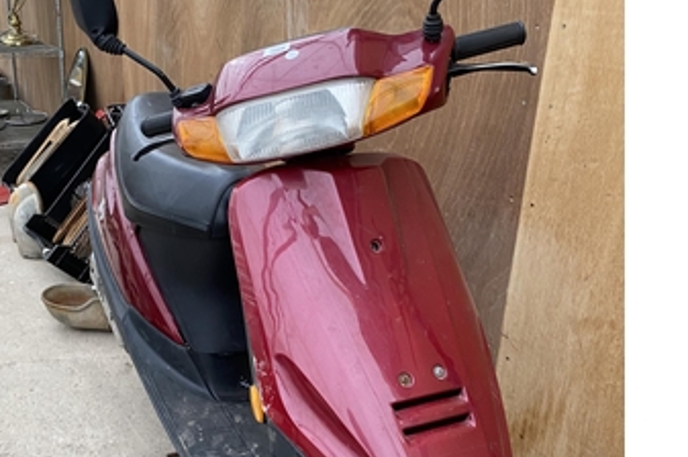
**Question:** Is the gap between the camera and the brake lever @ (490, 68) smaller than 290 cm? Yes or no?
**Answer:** yes

